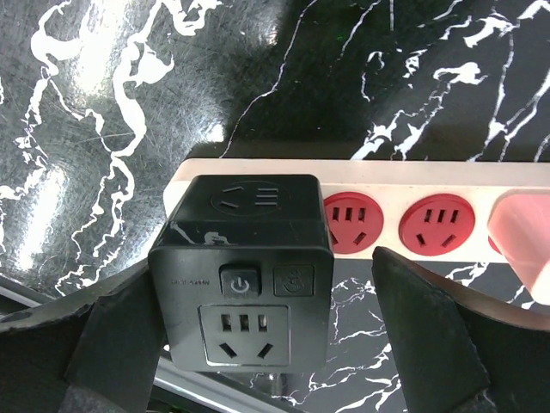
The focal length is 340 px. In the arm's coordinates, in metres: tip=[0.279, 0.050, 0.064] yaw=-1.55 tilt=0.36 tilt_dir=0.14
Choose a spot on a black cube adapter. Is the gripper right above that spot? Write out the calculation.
Black cube adapter: pixel (242, 268)
Spot straight below the gripper: (274, 254)
Gap right in the image ≈ -0.007 m
Gap up in the image ≈ 0.023 m, after correcting for the viewing angle (in raw pixels, the point is below the landing spot)
Image right, in the arm's axes = (cos(yaw), sin(yaw)) = (cos(-1.55), sin(-1.55)) = (0.021, -1.000)
Image up, in the arm's axes = (-sin(yaw), cos(yaw)) = (1.000, 0.021)
Move = gap right × image right + gap up × image up = -0.007 × (0.021, -1.000) + 0.023 × (1.000, 0.021) = (0.023, 0.007) m
Goal = tip + move = (0.279, 0.050) + (0.023, 0.007) = (0.302, 0.057) m
Distance to move = √(0.023² + 0.007²) = 0.024 m
Lined up (within 0.02 m)? 0.024 ≥ 0.02, so no
